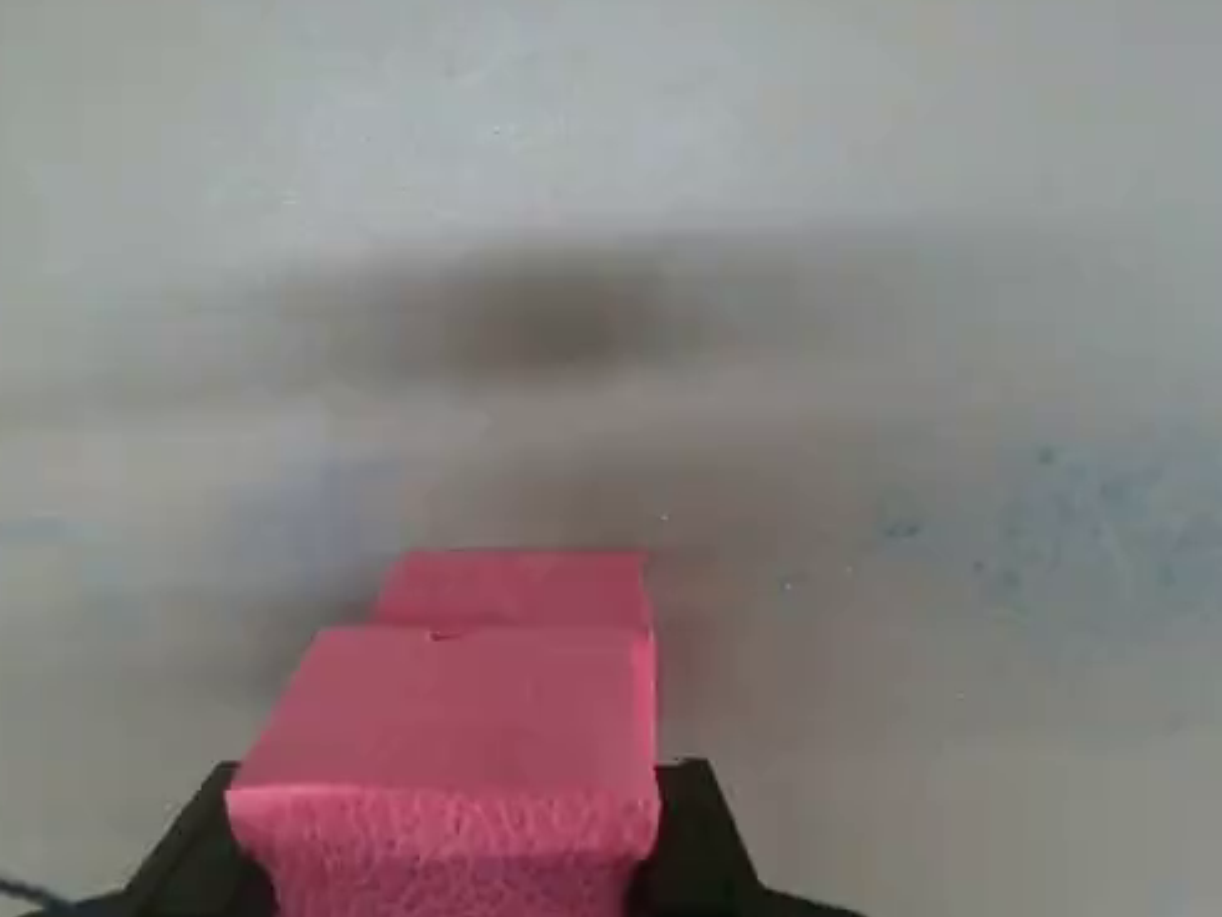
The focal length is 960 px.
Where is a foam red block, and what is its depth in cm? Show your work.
Location: (445, 798)
Endpoints: (252, 852), (647, 852)
Size in the image = 647 - 252 = 395 px
Physical size: about 4.9 cm
Depth = focal length * physical size / size in the image = 960 * 4.9 / 395 = 11.9 cm
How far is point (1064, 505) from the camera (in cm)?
24.8
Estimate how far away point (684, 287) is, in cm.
23.5
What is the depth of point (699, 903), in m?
0.106
